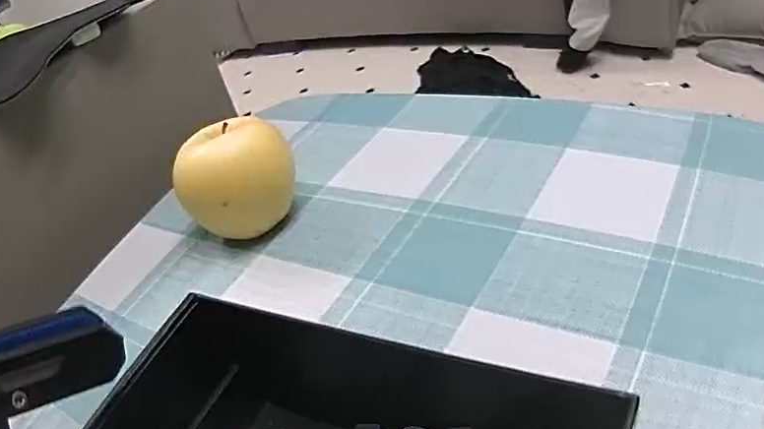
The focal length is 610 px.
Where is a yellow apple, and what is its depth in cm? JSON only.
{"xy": [235, 168], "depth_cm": 33.1}
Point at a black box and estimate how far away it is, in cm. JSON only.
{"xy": [229, 372], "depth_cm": 25.3}
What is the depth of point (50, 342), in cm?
15.1
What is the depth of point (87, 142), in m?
0.42
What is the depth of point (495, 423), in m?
0.20
